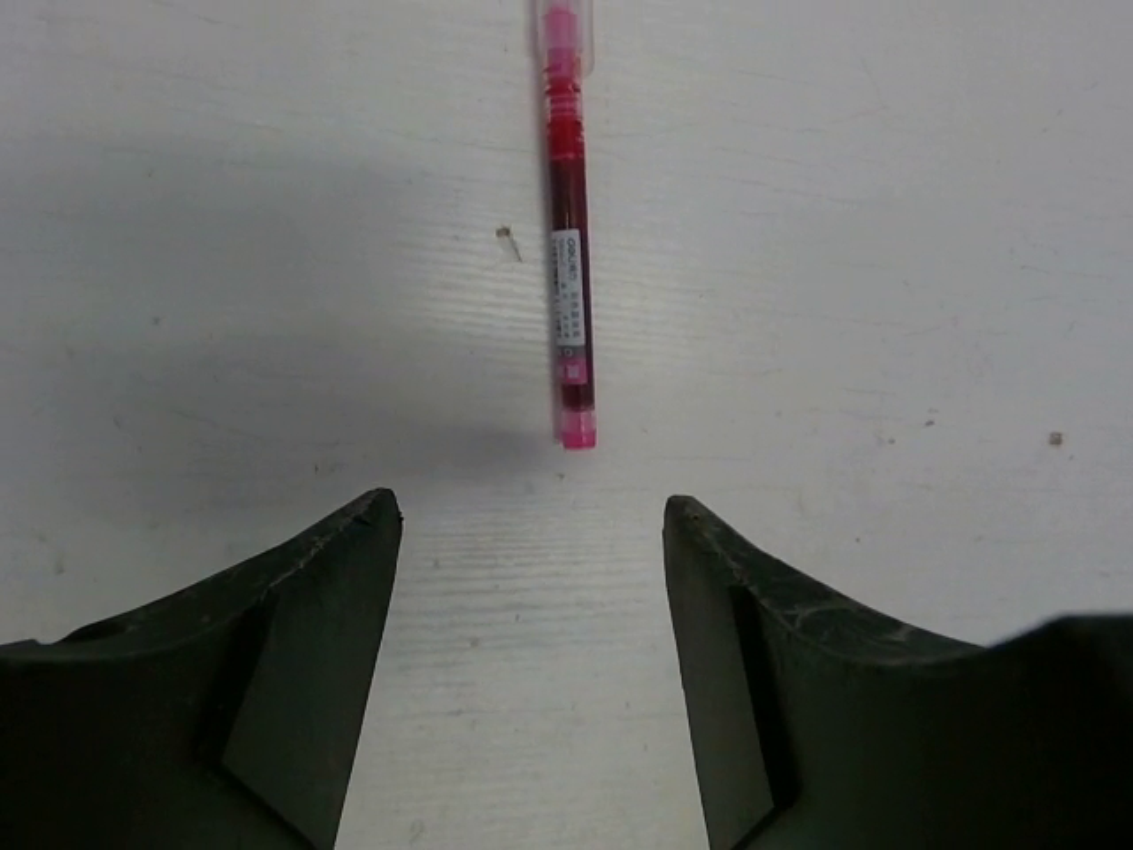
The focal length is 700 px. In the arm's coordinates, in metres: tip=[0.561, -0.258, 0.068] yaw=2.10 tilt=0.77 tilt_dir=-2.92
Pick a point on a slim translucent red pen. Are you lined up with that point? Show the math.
Slim translucent red pen: at (560, 27)
Where the gripper would land if lowered vertically: (488, 465)
Gap right in the image ≈ 0.018 m
Gap up in the image ≈ 0.111 m
Image right, in the arm's axes = (cos(yaw), sin(yaw)) = (cos(2.10), sin(2.10)) = (-0.505, 0.863)
Image up, in the arm's axes = (-sin(yaw), cos(yaw)) = (-0.863, -0.505)
Move = gap right · image right + gap up · image up = 0.018 · (-0.505, 0.863) + 0.111 · (-0.863, -0.505) = (-0.105, -0.041) m
Goal = tip + move = (0.561, -0.258) + (-0.105, -0.041) = (0.456, -0.299) m
Length of the move = √((-0.105)² + (-0.041)²) = 0.113 m
Lined up (within 0.02 m)? 0.113 ≥ 0.02, so no
